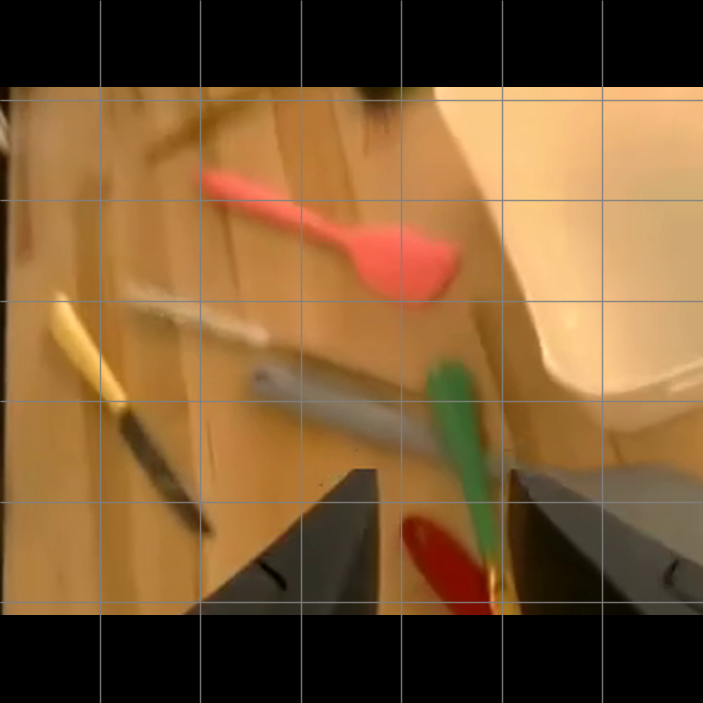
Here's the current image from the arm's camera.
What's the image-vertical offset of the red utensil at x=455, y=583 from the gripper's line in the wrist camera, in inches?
6 down
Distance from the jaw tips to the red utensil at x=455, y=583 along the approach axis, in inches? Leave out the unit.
7
